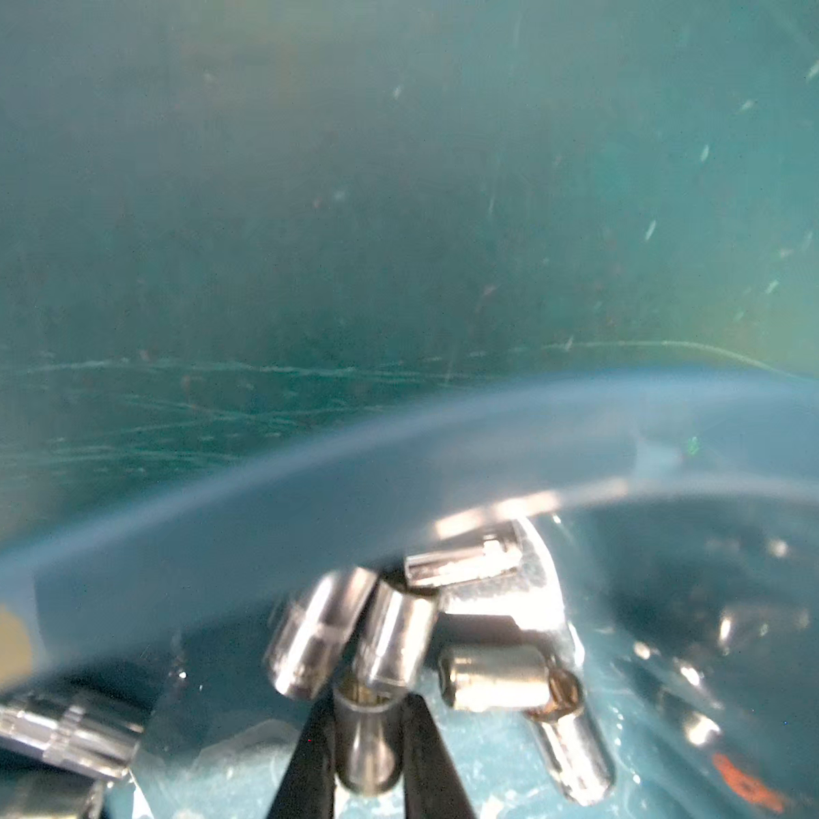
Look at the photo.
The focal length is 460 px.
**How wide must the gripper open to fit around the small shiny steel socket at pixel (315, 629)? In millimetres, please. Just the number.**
12

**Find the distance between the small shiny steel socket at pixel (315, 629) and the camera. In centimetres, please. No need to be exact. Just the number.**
8

